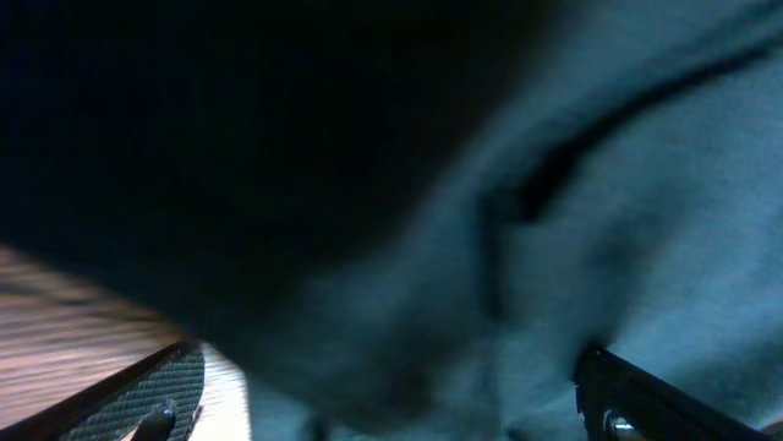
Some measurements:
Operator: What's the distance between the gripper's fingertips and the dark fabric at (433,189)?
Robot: 43 mm
